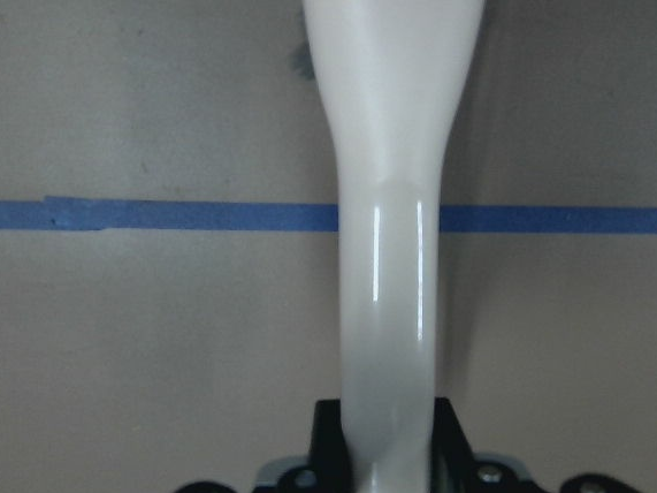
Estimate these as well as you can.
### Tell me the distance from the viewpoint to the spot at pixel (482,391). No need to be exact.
0.21 m

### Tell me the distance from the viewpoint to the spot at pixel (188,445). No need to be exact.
0.21 m

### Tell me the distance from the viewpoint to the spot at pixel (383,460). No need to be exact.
0.13 m

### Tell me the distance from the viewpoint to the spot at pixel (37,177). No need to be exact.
0.17 m

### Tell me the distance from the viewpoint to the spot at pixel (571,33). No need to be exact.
0.16 m

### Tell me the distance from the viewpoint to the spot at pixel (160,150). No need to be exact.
0.17 m

